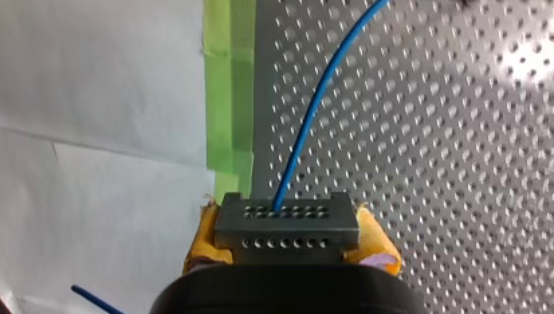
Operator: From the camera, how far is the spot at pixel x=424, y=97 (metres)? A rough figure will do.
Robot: Looks like 0.39 metres.
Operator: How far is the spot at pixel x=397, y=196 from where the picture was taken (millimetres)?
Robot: 417 millimetres, roughly.
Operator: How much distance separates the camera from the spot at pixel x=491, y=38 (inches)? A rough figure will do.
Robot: Approximately 14 inches.
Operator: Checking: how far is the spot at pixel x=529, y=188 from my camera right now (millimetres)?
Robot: 395 millimetres.
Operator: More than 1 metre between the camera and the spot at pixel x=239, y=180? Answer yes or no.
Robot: no
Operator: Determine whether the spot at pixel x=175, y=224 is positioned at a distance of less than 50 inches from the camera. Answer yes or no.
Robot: yes
